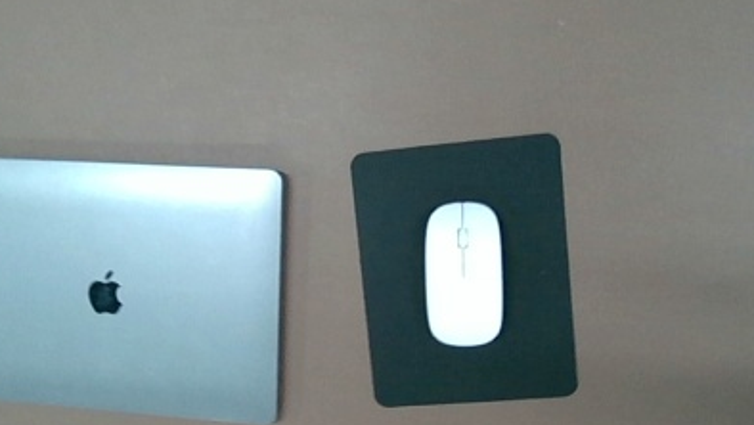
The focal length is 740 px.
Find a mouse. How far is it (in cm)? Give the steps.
Pixel: (465, 290)
Edge pixels: (464, 201), (464, 345)
Size in pixels = 345 - 201 = 144 px
Actual size ≈ 11.2 cm
Depth = focal length · actual size / size in pixels = 740 · 11.2 / 144 = 57.6 cm
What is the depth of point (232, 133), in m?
0.605
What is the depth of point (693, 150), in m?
0.561
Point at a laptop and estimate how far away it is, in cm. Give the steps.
Pixel: (108, 286)
Edge pixels: (104, 408), (114, 163)
Size in pixels = √((114 - 104)² + (408 - 163)²) = 245 px
Actual size ≈ 21.0 cm
Depth = focal length · actual size / size in pixels = 740 · 21.0 / 245 = 63.4 cm
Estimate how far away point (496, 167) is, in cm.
58.0
